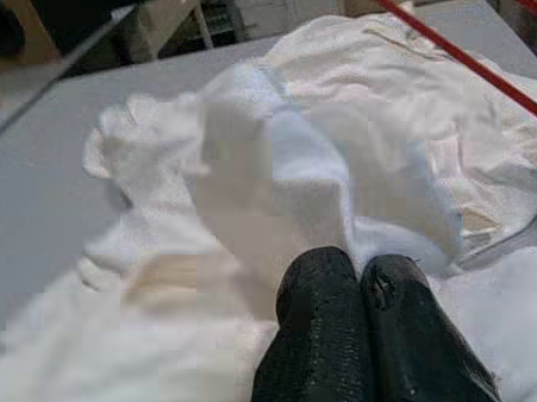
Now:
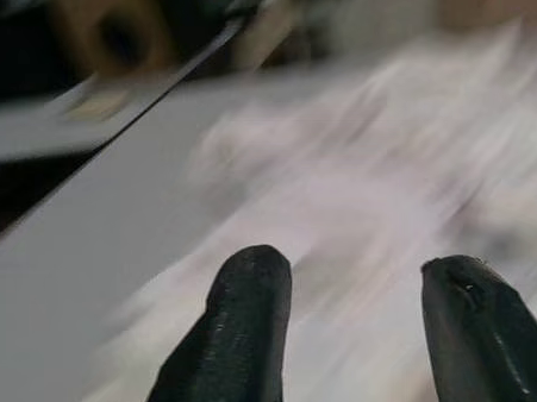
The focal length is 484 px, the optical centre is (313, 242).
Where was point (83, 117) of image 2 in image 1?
out of view
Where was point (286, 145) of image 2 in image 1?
[178, 137]
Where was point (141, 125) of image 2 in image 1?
[19, 127]
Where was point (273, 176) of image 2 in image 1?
[164, 172]
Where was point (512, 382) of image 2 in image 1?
on the gripper
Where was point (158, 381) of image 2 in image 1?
on the gripper
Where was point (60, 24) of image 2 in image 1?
out of view
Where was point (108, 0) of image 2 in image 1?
out of view
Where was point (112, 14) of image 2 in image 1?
out of view
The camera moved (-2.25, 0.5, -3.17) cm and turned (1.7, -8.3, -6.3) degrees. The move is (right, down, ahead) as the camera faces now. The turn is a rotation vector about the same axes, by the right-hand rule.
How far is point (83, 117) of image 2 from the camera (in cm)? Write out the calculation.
Same point in image 1: out of view, so can't triangulate
Estimated depth ≈ 86.7 cm
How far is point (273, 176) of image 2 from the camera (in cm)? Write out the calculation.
Same point in image 1: (164, 172)
Lens distortion: small
Corrected for the turn = (164, 172) rotated by (-1.7, 8.3, 6.3) degrees = (246, 177)
Disparity in x = 246 − 273 = -27 px
Pixels from centre = 246 − 313 = -67 px
Depth = (focal length × move right − pixels from centre × move ahead) / disparity = (484 × (-2.25) − (-67) × (-3.17)) / (-27) = (-1089 − 212.39) / (-27) = -1301.39 / (-27) = 48.2 cm
